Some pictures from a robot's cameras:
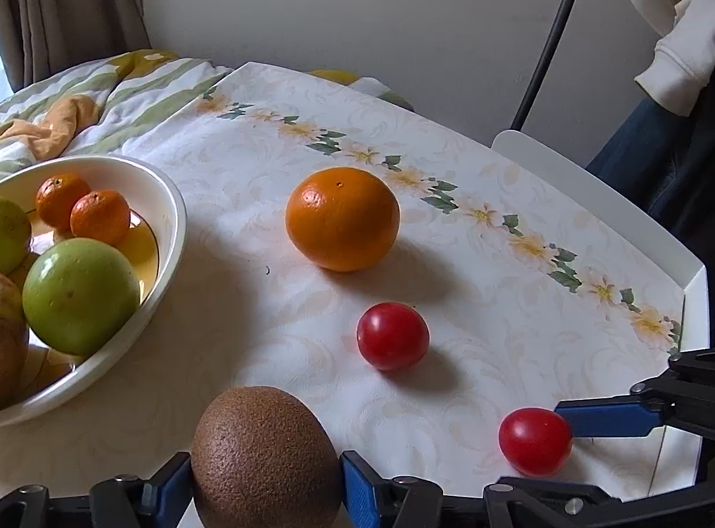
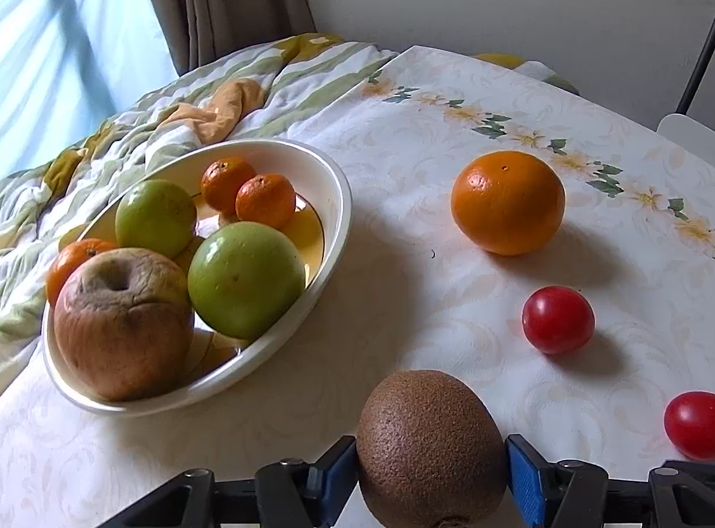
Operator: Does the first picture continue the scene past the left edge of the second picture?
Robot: No.
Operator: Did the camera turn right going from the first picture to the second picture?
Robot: No.
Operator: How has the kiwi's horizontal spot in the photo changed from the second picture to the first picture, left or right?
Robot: Left.
